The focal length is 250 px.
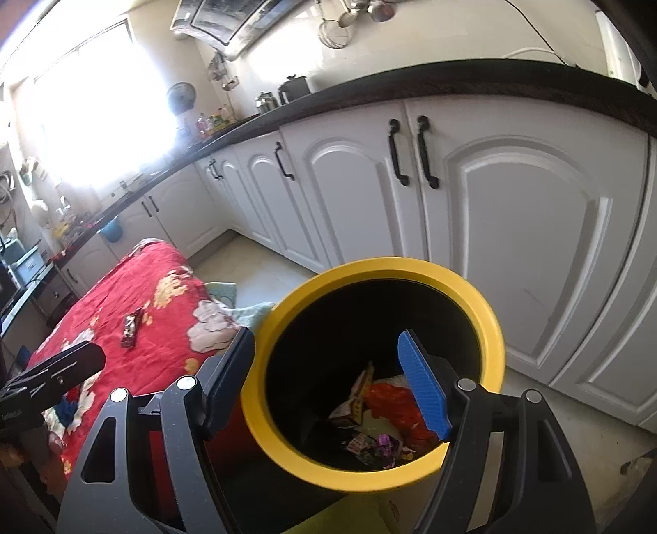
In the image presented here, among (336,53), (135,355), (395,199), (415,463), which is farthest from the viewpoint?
(336,53)

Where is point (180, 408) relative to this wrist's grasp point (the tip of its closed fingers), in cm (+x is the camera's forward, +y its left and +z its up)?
(-7.1, 4.6, -0.6)

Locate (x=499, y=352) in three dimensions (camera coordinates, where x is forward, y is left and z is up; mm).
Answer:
(174, -152, -73)

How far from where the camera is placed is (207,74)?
5.229 feet

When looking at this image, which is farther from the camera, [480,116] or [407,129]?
[407,129]

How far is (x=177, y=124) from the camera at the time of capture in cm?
164.7

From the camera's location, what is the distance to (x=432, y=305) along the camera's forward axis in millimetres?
291

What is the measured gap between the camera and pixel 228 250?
5.545ft

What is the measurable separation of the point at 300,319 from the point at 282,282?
3.007 ft

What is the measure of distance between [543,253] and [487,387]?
0.276m

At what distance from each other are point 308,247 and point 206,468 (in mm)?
917

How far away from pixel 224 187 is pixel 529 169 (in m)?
1.402

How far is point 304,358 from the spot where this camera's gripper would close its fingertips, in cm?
22.6

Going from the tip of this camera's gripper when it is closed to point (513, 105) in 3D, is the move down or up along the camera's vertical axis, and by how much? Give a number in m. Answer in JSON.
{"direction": "up", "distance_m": 0.246}

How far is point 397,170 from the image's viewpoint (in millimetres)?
410

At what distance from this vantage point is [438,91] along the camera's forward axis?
267 millimetres

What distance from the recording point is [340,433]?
1.053 feet

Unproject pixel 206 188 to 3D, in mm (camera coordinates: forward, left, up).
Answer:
(1578, 851, 577)

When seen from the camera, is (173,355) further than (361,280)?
No

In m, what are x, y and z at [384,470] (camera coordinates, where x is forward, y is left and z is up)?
(0.141, -0.044, -0.150)

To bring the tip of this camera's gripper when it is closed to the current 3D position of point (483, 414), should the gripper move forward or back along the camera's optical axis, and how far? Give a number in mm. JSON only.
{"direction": "back", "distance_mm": 73}

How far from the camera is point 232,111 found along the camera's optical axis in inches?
66.02

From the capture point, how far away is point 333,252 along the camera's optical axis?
828 mm

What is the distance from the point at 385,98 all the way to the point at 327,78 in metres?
0.913

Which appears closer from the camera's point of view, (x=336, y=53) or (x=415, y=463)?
(x=415, y=463)

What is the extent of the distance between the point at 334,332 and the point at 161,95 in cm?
242.9

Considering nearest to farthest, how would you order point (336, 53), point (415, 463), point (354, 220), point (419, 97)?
1. point (415, 463)
2. point (419, 97)
3. point (354, 220)
4. point (336, 53)
